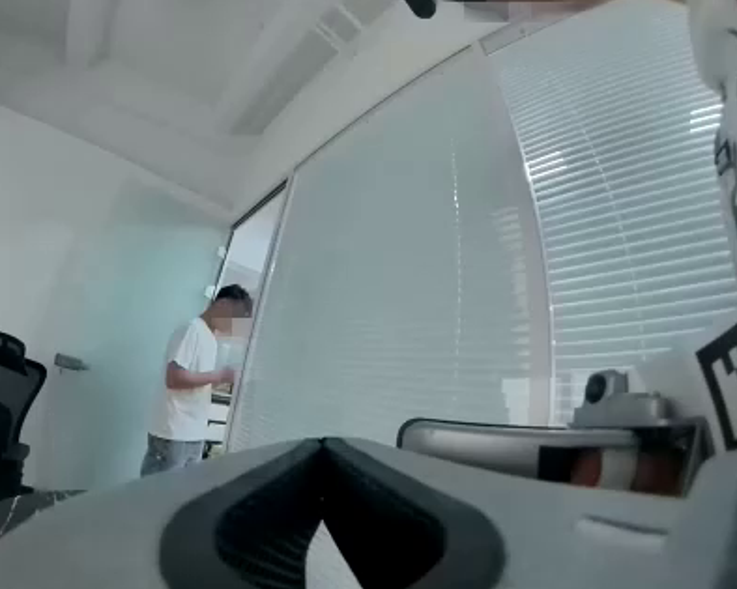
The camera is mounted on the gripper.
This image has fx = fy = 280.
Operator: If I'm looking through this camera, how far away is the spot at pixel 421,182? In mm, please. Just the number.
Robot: 856
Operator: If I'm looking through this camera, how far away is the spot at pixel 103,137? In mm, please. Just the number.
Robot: 1460
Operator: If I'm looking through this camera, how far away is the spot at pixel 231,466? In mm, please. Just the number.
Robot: 73
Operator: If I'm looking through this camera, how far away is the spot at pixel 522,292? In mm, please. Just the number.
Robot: 553
